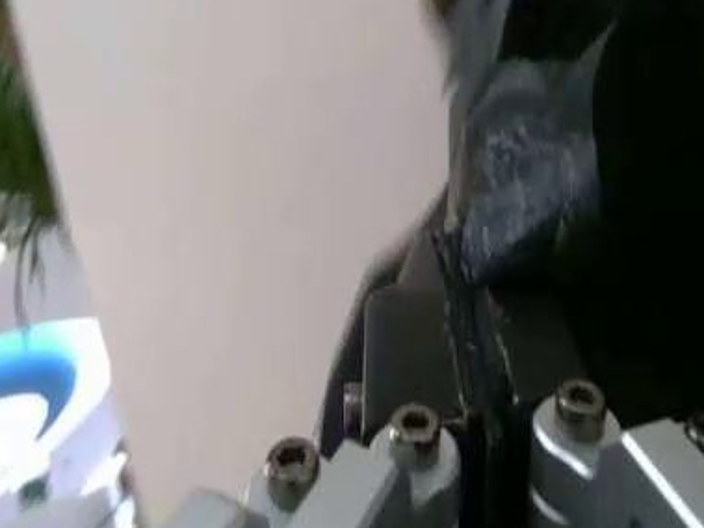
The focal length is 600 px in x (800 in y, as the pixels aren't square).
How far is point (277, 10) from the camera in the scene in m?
0.348

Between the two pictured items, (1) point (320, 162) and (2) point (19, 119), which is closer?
(1) point (320, 162)

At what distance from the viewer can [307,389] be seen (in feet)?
1.208

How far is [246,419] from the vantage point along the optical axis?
0.429 meters

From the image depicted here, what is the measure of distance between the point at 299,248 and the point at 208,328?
13.1cm

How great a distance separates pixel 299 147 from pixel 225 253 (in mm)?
106

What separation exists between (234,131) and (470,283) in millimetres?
298

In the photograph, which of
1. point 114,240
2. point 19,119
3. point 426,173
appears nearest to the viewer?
point 426,173

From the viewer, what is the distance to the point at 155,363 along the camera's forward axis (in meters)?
0.537

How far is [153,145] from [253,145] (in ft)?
0.497

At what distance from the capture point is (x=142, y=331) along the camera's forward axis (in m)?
0.553

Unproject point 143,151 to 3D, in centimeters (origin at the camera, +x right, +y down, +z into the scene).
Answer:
(-17.4, -7.0, 50.9)

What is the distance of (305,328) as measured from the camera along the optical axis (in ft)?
1.189

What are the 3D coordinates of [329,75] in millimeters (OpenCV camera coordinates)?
(-12, -75, 319)

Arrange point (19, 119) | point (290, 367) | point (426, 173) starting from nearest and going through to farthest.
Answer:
point (426, 173) → point (290, 367) → point (19, 119)

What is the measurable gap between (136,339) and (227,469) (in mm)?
163

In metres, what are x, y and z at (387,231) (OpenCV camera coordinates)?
(0.017, -0.012, 0.300)

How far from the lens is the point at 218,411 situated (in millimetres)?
459

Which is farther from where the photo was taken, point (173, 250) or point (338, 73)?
point (173, 250)

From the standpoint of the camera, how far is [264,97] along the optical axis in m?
0.367

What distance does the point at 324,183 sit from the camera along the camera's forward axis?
33.3 centimetres

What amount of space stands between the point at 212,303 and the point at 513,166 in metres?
0.346
